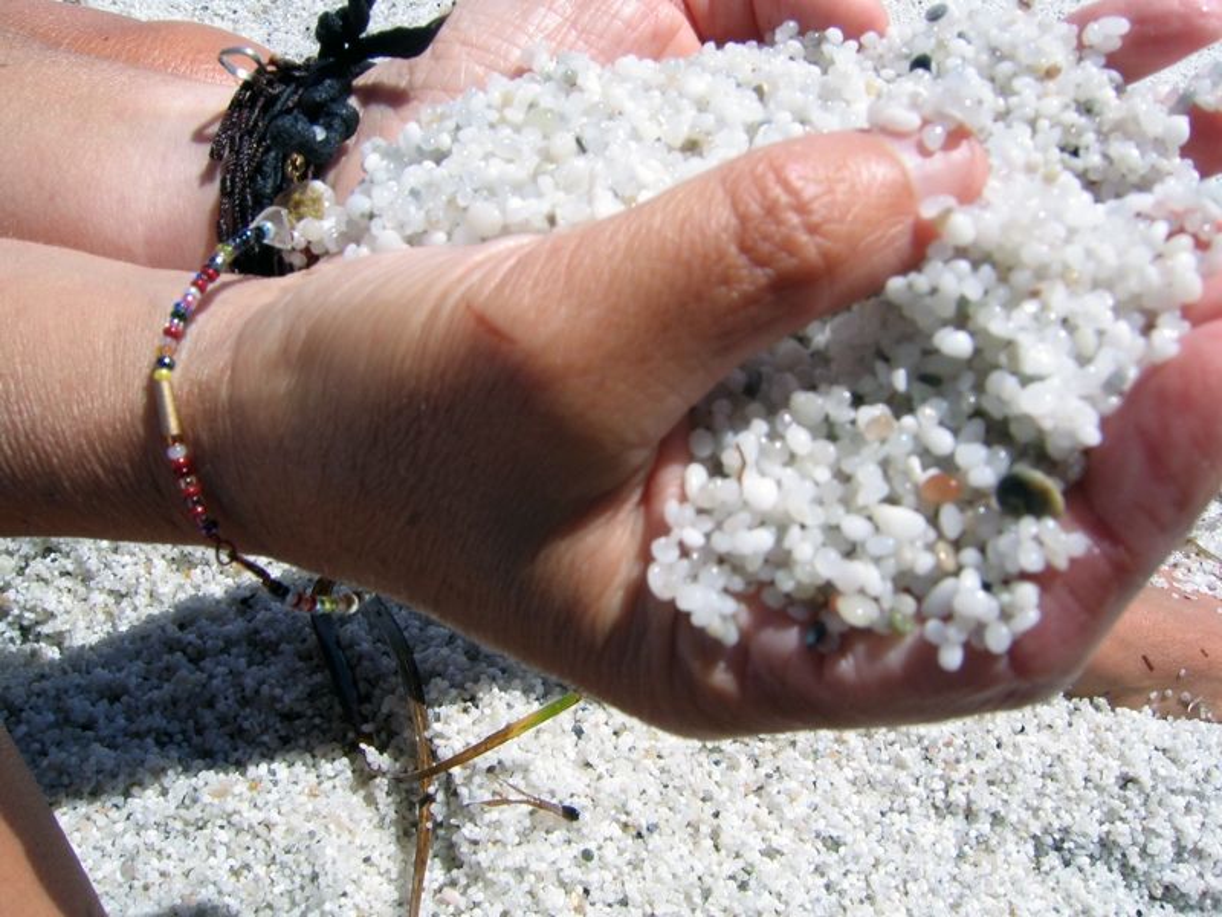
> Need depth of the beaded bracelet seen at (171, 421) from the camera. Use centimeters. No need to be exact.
25cm
